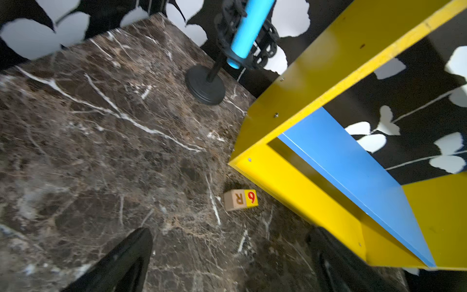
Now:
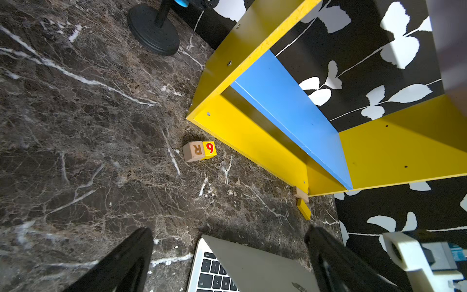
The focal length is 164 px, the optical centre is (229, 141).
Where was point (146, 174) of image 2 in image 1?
[188, 222]
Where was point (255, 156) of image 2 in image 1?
[299, 208]
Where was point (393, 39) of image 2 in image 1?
[464, 82]
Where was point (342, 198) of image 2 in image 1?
[416, 273]
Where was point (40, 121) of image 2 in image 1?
[110, 166]
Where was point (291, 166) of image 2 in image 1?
[340, 222]
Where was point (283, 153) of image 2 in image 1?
[330, 205]
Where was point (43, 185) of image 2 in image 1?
[103, 227]
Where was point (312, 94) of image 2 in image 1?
[362, 139]
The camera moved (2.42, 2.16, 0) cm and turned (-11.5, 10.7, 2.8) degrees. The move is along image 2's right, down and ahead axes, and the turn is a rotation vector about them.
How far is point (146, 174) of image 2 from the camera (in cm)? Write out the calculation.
Match in image 1: (188, 222)
Lens distortion: small, but non-square pixels can throw off triangulation
Estimated depth ≈ 26.2 cm
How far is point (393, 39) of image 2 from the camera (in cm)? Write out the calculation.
Match in image 1: (464, 82)
Lens distortion: small, but non-square pixels can throw off triangulation
Estimated depth ≈ 44.3 cm
